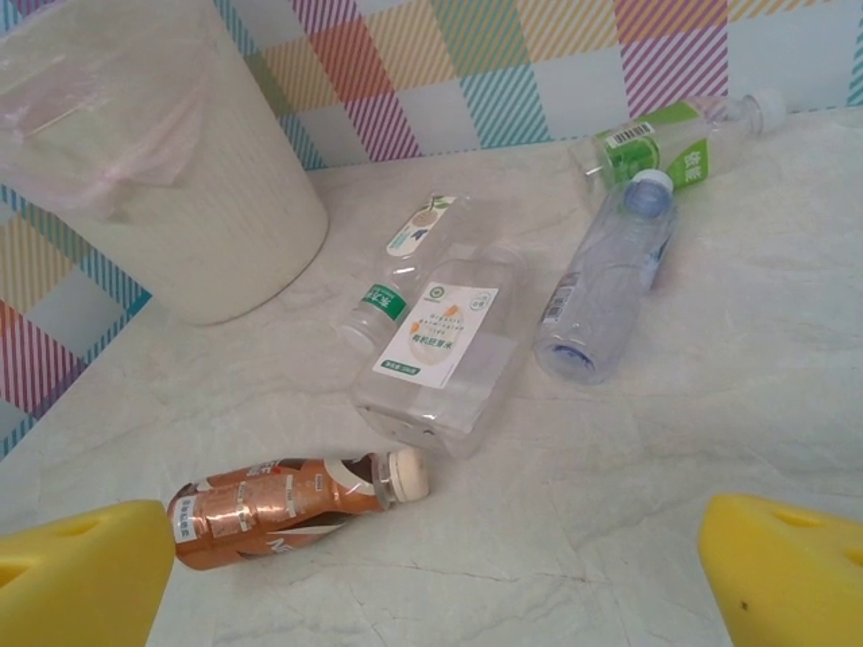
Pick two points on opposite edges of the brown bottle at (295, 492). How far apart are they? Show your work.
True size ≈ 5.4 cm
Opposite edges: (287, 458), (308, 544)
Size in pixels = √((308 - 287)² + (544 - 458)²) = 89 px
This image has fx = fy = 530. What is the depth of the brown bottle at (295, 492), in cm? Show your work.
Depth = focal length × true size / size in pixels = 530 × 5.4 / 89 = 32.2 cm
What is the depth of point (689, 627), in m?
0.243
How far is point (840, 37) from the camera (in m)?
0.413
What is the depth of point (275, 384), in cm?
47.9
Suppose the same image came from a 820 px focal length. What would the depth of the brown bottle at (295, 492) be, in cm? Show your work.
Depth = focal length × true size / size in pixels = 820 × 5.4 / 89 = 49.8 cm
